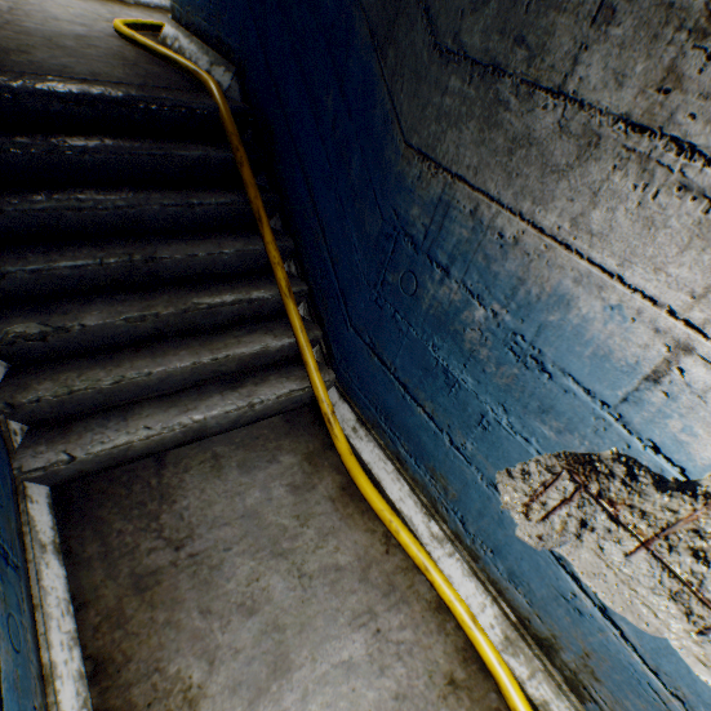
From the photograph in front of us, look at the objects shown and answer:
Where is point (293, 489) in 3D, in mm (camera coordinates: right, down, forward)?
(-343, 741, 2224)

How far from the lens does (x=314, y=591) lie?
6.14 ft

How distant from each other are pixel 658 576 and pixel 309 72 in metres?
2.64

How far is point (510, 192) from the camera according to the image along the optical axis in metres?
1.45

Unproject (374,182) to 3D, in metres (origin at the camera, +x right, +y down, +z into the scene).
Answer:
(0.09, -0.81, 1.99)

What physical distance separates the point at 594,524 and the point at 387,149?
1.71m

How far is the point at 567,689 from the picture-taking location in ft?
5.53

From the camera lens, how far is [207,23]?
10.0 ft

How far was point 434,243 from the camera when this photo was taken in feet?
5.81

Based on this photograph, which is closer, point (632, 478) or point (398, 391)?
point (632, 478)

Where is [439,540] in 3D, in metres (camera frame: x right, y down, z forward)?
(0.43, 0.96, 2.11)

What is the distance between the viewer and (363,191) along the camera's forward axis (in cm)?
207

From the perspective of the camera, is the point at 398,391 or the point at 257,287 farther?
the point at 257,287

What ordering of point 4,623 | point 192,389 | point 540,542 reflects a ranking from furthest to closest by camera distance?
point 192,389 → point 540,542 → point 4,623

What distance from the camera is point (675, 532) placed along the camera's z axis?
125 centimetres

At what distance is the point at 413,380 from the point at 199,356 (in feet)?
3.87

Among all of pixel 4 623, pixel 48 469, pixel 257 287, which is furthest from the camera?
pixel 257 287

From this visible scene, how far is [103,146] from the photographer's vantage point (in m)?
2.25

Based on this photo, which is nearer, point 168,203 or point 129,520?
point 129,520

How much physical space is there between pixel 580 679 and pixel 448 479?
2.99 feet

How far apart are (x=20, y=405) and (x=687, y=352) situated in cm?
251

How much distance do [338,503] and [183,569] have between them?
2.70 feet

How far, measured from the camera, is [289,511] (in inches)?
83.7
